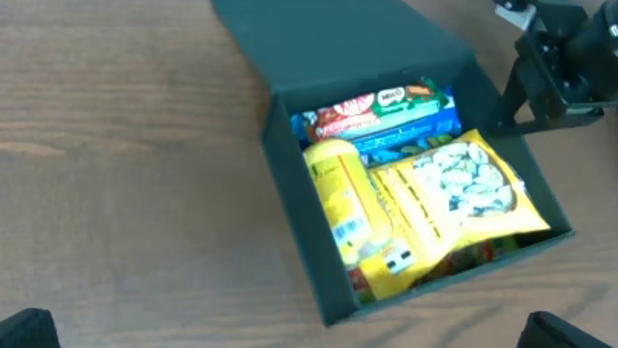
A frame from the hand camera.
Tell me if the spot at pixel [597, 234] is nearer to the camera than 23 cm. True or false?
False.
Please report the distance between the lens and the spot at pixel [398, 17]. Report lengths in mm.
547 mm.
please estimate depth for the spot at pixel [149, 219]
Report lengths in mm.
416 mm.
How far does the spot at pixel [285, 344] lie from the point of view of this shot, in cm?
39.9 cm.
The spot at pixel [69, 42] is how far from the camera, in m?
0.468 m.
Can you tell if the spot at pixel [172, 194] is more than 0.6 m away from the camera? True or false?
False.
